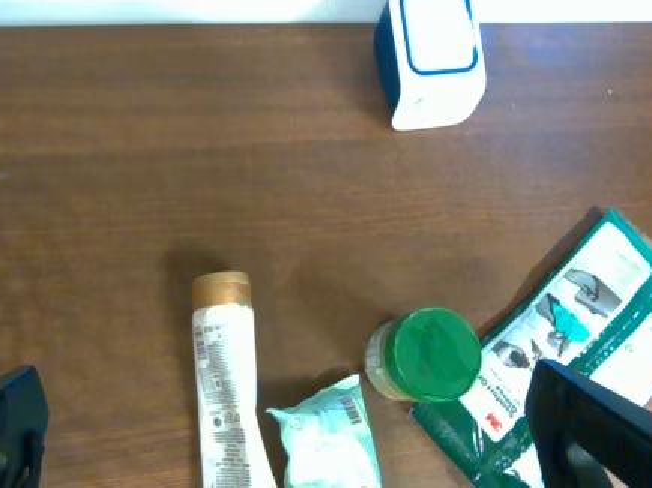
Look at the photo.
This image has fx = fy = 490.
### From the wrist cam's point of view, where is the packet at pixel 326,434 relative to the gripper's aim, horizontally and vertically? No need to be exact.
Right 1 in; down 9 in.

### Project the fingertip-to-packet at pixel 326,434 vector onto the approach axis: how long is it? No need to be exact.
7 in.

### Left or right of the gripper: the tube at pixel 214,331?
Left.

### Question for the scene: gripper goes 4 in ahead in its facing direction — is the tube at pixel 214,331 still beyond it?
Yes.

